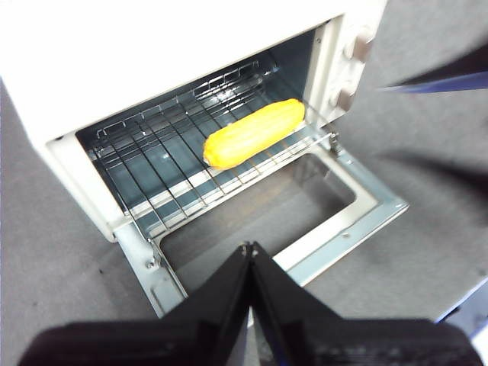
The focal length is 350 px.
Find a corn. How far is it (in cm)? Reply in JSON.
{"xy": [231, 145], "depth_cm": 36.4}
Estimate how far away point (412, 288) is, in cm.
39.0
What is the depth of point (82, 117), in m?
0.25
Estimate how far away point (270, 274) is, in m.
0.10
